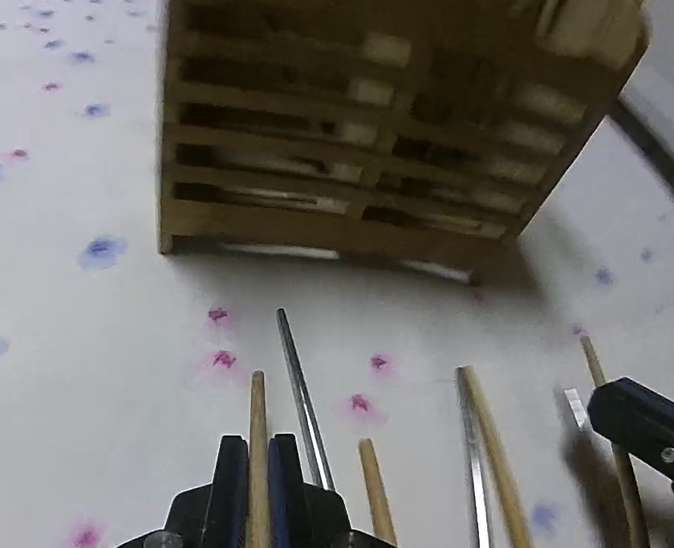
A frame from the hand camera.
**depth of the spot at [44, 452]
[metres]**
0.117m.

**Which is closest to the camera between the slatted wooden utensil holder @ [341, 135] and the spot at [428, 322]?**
The slatted wooden utensil holder @ [341, 135].

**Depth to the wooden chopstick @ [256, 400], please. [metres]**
0.144m.

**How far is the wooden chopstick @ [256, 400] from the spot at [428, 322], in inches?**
3.2in.

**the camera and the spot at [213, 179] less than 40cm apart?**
Yes.

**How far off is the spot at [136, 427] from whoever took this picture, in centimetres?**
13.2cm.

